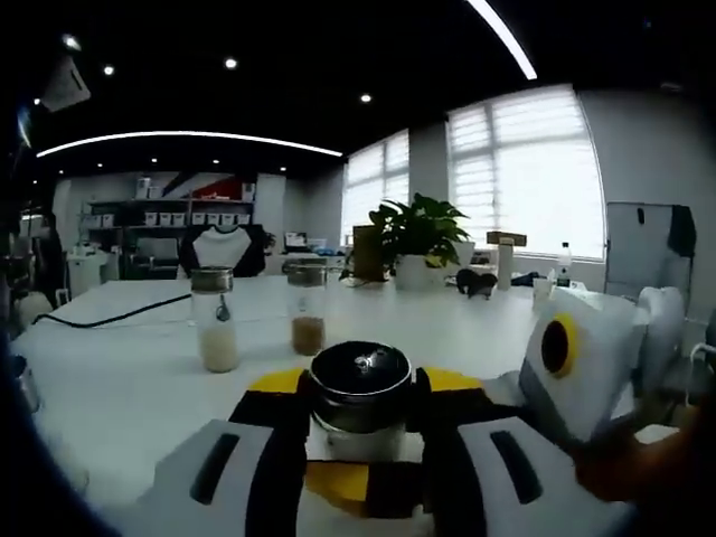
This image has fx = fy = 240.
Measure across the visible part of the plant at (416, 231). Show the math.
True size ≈ 29.4 cm
Edge pixels: (381, 237), (457, 225)
Apparent size = sqrt((457 - 381)^2 + (237 - 225)^2) = 77 px
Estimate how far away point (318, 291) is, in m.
0.306
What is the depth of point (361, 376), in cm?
9.8
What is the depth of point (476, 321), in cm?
46.5
